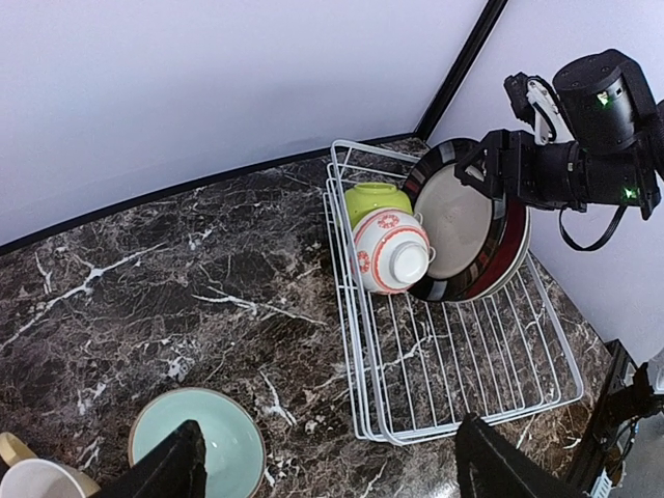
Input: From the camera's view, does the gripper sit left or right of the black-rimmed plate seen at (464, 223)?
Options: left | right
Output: left
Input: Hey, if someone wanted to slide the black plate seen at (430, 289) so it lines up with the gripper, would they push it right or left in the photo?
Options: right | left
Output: left
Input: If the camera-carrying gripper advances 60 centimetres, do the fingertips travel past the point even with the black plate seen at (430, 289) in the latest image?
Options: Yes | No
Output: Yes
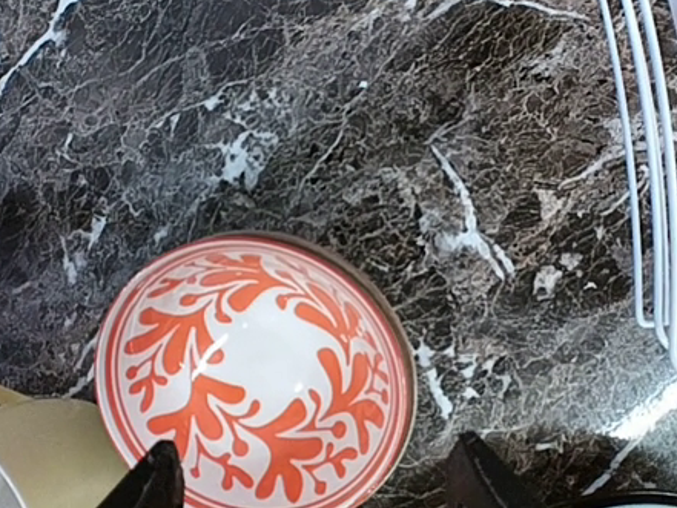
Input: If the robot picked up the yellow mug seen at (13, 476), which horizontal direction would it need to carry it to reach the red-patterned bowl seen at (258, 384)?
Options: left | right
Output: right
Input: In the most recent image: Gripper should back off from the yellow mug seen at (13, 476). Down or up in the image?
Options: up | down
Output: up
